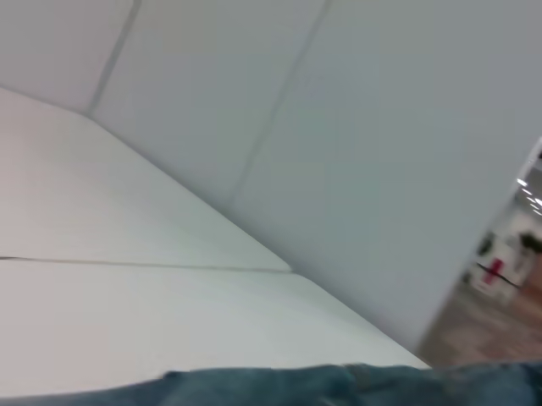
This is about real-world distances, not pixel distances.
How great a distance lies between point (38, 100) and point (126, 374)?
0.792m

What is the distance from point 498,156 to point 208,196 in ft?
1.539

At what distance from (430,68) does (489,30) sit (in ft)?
0.285

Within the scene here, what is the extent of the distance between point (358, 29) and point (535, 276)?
5575 millimetres

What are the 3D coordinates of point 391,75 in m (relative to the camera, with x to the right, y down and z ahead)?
(0.188, -0.194, 0.772)

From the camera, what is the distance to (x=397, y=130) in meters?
0.758

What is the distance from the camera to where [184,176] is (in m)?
0.945

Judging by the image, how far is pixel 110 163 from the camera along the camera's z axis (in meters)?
0.816

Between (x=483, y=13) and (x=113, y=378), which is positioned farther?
(x=483, y=13)

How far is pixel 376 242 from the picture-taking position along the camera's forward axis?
2.473 feet

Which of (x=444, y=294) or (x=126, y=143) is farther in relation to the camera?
(x=126, y=143)

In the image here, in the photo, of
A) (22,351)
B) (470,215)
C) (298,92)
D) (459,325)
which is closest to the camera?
(22,351)

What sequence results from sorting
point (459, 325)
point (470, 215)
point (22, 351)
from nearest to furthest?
point (22, 351)
point (470, 215)
point (459, 325)

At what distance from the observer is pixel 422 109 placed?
74.4cm

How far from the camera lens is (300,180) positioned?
829mm

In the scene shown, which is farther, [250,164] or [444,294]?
[250,164]

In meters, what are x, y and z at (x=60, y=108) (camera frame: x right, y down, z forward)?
(-0.401, -0.192, 1.021)

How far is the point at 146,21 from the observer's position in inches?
39.97

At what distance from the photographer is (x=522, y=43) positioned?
68.6 cm

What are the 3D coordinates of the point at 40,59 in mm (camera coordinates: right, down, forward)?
(-405, -264, 938)

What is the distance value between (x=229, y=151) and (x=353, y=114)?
230 millimetres

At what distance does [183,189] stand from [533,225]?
18.394 ft

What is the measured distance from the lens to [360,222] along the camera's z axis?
0.770m
